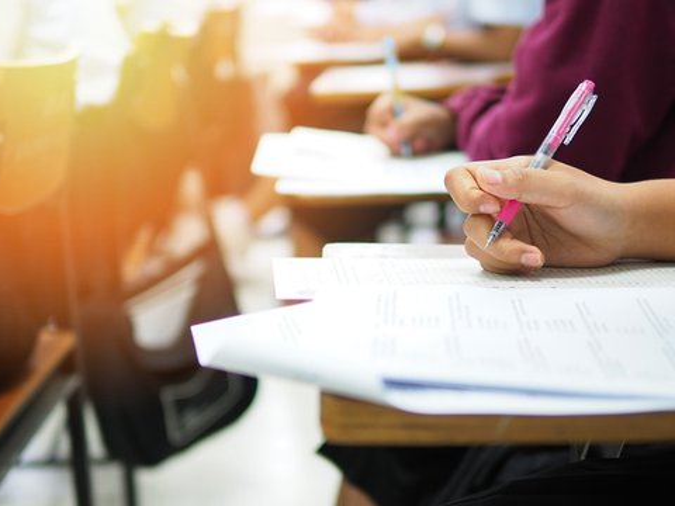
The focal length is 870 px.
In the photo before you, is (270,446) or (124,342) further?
(270,446)

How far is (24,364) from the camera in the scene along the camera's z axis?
1242 millimetres

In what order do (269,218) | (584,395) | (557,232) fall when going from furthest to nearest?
(269,218), (557,232), (584,395)

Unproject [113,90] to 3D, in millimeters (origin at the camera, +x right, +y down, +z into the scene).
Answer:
(-438, -317, 1704)

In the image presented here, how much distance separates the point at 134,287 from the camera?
80.6 inches

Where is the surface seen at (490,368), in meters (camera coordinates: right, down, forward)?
(0.08, 0.06, 0.47)

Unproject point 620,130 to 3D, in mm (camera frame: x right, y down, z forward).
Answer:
(292, -127, 884)

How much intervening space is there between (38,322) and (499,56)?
1677 millimetres

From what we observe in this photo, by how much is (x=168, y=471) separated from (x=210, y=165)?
1.59 m

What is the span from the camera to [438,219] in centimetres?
356

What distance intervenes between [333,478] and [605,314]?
1395 mm

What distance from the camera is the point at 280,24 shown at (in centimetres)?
565

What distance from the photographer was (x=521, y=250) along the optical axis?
0.65 meters

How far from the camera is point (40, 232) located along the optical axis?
1404mm

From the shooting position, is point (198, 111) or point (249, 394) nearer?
point (249, 394)

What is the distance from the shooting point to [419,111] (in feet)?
4.33

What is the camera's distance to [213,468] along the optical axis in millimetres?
1954

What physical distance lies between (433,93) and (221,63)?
1.78 meters

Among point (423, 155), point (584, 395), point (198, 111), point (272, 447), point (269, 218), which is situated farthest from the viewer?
point (269, 218)

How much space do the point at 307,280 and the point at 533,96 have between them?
0.43 meters

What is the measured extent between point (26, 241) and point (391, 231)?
8.35 feet

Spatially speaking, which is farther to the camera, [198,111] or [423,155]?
[198,111]

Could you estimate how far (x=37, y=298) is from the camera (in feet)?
4.50
